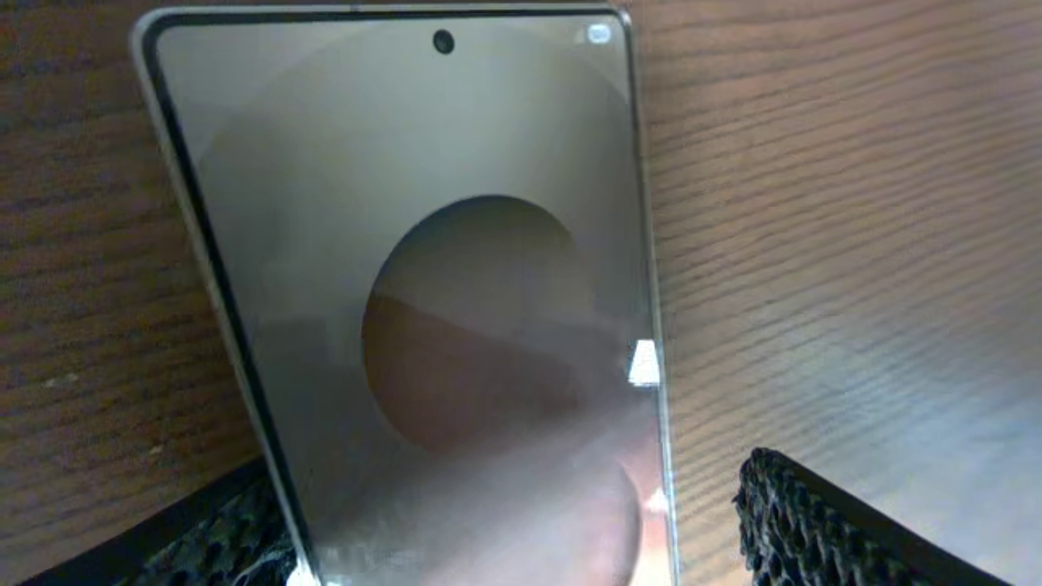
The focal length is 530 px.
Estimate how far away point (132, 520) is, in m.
0.088
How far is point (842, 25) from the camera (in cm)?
13.2
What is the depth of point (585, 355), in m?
0.114
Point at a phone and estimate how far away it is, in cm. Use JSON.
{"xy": [399, 144], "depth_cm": 9.1}
